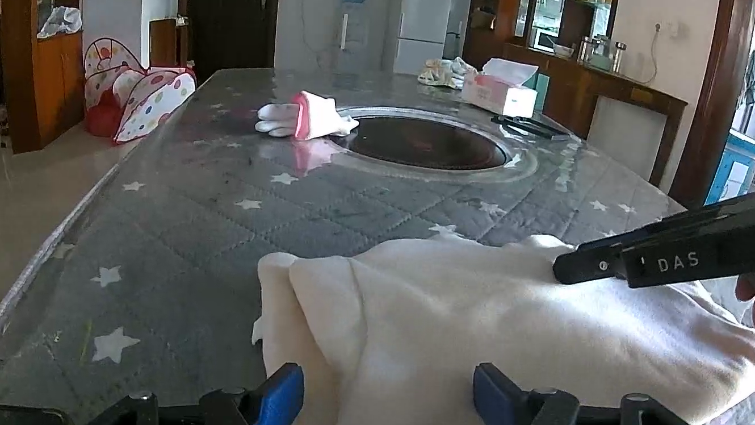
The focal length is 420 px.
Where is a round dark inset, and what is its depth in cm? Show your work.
Position in the image: (407, 141)
Edge pixels: (352, 132), (505, 154)
Size in the image = sqrt((505 - 352)**2 + (154 - 132)**2) = 155 px
Actual size ~ 19.9 cm
Depth = focal length * actual size / size in the image = 420 * 19.9 / 155 = 53.9 cm
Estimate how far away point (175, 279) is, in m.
0.23
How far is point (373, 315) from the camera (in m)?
0.19
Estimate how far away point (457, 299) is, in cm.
20.8
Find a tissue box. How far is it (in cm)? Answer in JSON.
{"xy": [495, 89], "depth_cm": 69.4}
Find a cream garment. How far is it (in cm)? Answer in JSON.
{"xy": [388, 330], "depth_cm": 18.2}
